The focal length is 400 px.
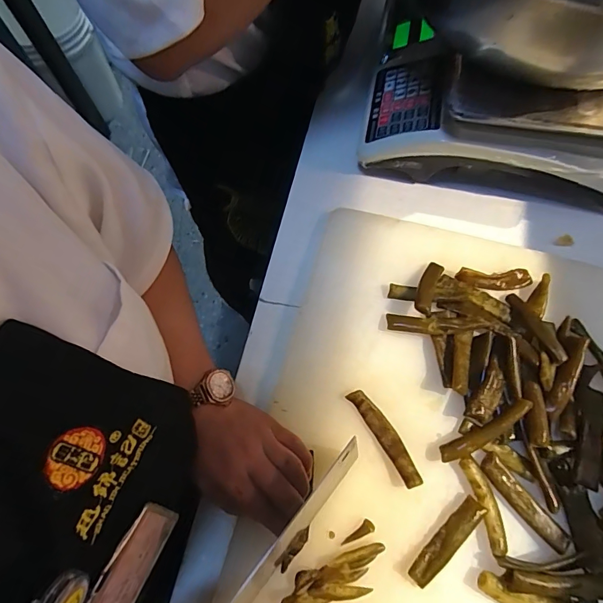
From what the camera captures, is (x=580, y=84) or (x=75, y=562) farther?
(x=580, y=84)

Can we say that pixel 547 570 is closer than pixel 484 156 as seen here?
Yes

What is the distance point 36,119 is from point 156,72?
225 mm

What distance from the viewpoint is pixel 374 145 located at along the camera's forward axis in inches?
18.50

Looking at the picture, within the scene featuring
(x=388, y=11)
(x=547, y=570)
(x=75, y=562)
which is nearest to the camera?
(x=75, y=562)

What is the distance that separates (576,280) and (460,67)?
0.261 metres

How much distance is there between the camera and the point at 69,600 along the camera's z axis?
20.3 centimetres

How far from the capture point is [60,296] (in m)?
0.207

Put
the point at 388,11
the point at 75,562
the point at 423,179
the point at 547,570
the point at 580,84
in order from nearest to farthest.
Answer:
the point at 75,562
the point at 547,570
the point at 580,84
the point at 423,179
the point at 388,11

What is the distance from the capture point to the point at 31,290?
0.194 m

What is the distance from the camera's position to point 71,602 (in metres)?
0.203

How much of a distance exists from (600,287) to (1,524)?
549 mm

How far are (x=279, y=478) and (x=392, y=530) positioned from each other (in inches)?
4.48

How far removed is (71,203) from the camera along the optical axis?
0.231 m

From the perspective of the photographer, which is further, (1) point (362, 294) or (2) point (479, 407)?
(1) point (362, 294)

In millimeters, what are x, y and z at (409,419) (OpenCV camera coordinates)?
(103, 113, 387)

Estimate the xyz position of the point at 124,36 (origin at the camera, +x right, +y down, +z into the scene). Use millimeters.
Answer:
(-146, -219, 334)

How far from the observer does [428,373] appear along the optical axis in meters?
0.398

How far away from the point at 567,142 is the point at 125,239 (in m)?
0.438

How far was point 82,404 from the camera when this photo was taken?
212 mm

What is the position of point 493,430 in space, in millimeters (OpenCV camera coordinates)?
(171, 115, 361)

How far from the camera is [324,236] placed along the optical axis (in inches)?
18.58

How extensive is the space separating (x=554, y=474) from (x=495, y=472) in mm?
55
